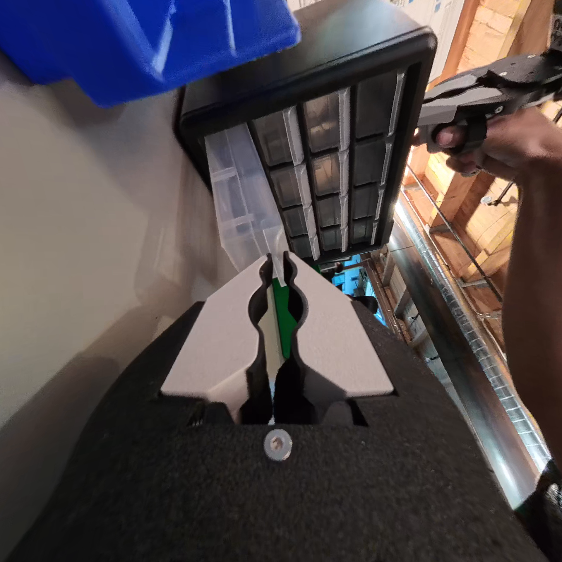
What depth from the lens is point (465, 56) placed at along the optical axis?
10.694ft

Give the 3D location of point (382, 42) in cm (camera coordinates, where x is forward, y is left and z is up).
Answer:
(17.7, -7.6, 17.9)

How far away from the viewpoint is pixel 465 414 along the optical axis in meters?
3.894

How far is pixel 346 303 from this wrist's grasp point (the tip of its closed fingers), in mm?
67

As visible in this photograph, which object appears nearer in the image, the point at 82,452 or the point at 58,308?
the point at 82,452

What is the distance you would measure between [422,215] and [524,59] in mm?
5369

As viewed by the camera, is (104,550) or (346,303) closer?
(104,550)

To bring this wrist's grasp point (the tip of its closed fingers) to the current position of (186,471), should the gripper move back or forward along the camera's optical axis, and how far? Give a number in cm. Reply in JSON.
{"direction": "back", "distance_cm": 10.7}

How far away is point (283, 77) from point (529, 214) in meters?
0.328

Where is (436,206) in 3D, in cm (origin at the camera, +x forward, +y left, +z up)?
(383.6, -252.6, 120.7)

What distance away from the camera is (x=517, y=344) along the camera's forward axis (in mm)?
306

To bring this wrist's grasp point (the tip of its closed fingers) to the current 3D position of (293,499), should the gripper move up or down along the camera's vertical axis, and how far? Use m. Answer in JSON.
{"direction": "down", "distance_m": 0.054}

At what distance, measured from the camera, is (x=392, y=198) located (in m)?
0.297

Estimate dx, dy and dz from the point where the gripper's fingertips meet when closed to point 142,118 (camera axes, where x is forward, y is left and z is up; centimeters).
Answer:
(0.8, 9.4, 9.6)

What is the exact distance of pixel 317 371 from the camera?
69 mm

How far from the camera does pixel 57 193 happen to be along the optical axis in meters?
0.090

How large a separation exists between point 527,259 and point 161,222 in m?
0.406

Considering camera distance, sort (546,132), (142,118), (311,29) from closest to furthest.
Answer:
(142,118), (311,29), (546,132)

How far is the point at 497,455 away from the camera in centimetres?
314.5

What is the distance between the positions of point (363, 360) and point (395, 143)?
0.254 metres

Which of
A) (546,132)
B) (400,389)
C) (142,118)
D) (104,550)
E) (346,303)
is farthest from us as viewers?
(546,132)

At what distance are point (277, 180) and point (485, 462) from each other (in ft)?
0.876

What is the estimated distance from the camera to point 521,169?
287mm

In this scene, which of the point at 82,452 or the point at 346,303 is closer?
the point at 82,452

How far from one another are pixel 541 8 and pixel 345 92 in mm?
3697

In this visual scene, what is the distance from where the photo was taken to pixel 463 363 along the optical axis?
3560 millimetres

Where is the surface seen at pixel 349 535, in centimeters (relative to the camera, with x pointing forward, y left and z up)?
(3.9, -1.1, -4.2)
